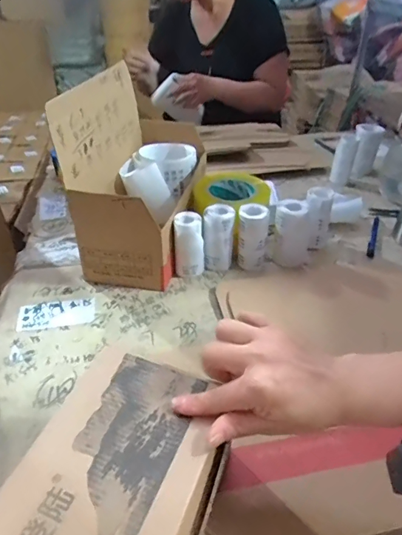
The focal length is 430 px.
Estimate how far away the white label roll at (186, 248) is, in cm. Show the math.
Edge pixels: (187, 211), (190, 277)
Real size ≈ 9.8 cm
Apparent size = √((190 − 187)² + (277 − 211)²) = 66 px
Distance from the camera = focal length × real size / apparent size = 430 × 9.8 / 66 = 63.8 cm
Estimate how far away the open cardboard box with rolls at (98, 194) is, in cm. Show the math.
Edge pixels: (110, 67), (162, 290)
Real size ≈ 36.6 cm
Apparent size = √((162 − 110)² + (290 − 67)²) = 229 px
Distance from the camera = focal length × real size / apparent size = 430 × 36.6 / 229 = 68.7 cm
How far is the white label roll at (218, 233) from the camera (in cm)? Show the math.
Edge pixels: (220, 203), (216, 271)
Real size ≈ 10.3 cm
Apparent size = √((220 − 216)² + (271 − 203)²) = 68 px
Distance from the camera = focal length × real size / apparent size = 430 × 10.3 / 68 = 65.1 cm
